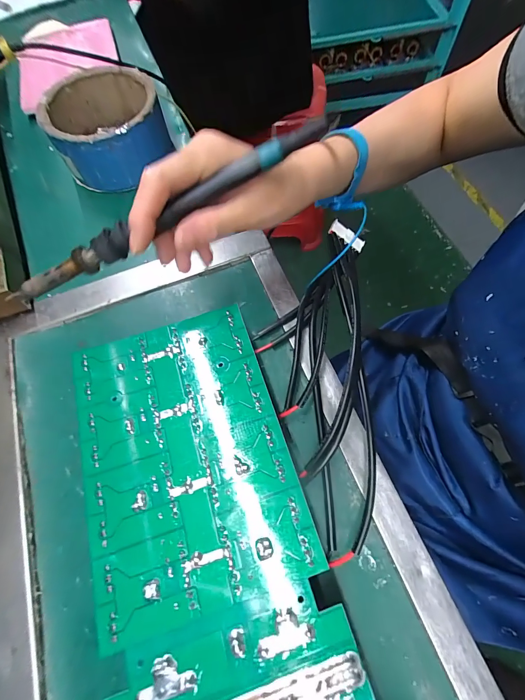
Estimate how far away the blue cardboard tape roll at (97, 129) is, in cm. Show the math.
Endpoints: (64, 78), (136, 188)
Real size: about 14.7 cm
Size in pixels = sqrt((136 - 64)^2 + (188 - 78)^2) = 131 px
Focal length: about 310 px
Distance from the camera = focal length * real size / size in pixels = 310 * 14.7 / 131 = 34.8 cm
